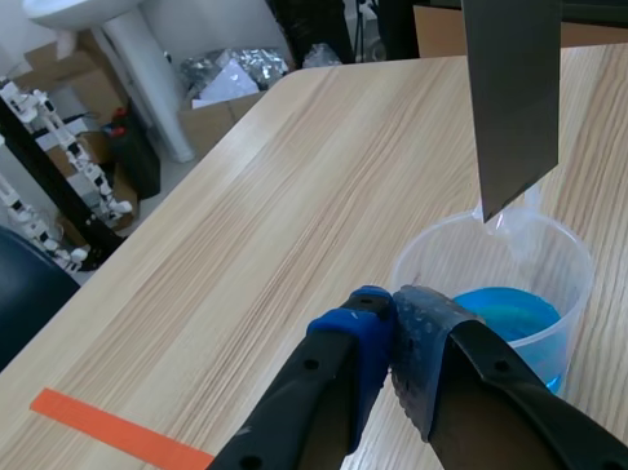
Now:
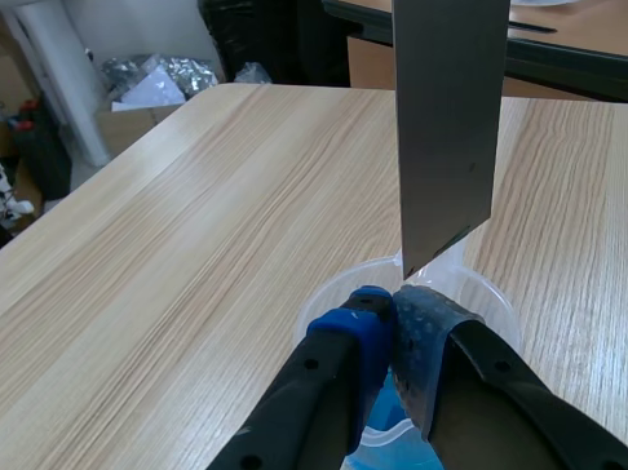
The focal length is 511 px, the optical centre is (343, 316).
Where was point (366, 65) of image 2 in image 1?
[434, 32]
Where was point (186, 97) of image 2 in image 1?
[259, 87]
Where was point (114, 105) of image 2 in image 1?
[194, 102]
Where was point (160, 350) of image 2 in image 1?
[269, 314]
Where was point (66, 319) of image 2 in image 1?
[187, 294]
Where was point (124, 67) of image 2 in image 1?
[200, 65]
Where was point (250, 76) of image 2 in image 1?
[318, 58]
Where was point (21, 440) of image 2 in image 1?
[164, 393]
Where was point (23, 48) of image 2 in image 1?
[111, 60]
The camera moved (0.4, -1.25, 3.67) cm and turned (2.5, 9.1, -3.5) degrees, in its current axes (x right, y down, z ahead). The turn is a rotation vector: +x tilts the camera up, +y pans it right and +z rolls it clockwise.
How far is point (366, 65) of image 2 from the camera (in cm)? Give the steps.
Match in image 1: (434, 32)
Lens distortion: small
Corrected for the turn = (434, 32) rotated by (-2.5, -9.1, 3.5) degrees = (367, 69)
Shift in y = 69 - 65 = 4 px, too small to triangulate
Depth by eye ≈ 93.4 cm
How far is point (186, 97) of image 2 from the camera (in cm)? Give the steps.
Match in image 1: (259, 87)
Lens distortion: small
Corrected for the turn = (259, 87) rotated by (-2.5, -9.1, 3.5) degrees = (189, 98)
Shift in x = 189 - 186 = 3 px, too small to triangulate
Depth by eye ≈ 203.3 cm
